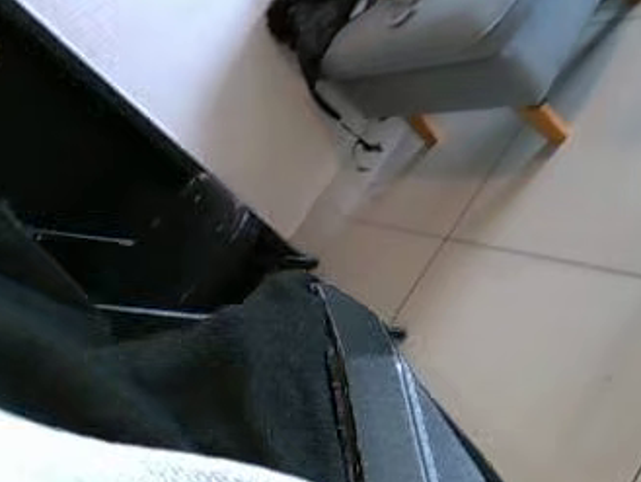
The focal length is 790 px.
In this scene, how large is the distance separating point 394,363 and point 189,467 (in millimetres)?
26

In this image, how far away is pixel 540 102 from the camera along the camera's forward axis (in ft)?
4.429

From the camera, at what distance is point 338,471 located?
7.3 centimetres

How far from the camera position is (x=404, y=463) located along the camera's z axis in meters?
0.073

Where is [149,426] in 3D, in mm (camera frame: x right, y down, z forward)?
(-21, 23, 96)

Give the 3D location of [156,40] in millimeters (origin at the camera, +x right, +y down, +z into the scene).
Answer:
(-315, -385, 1461)

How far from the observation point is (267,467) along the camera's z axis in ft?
0.246

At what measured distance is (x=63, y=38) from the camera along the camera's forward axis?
4.509 ft

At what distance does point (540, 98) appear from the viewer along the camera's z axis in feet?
4.339

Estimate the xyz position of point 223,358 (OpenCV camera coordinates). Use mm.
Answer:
(-12, 14, 96)

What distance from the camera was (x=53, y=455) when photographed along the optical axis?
74mm

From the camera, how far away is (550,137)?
1.431 metres

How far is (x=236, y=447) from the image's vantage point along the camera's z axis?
80mm

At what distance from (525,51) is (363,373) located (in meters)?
1.271
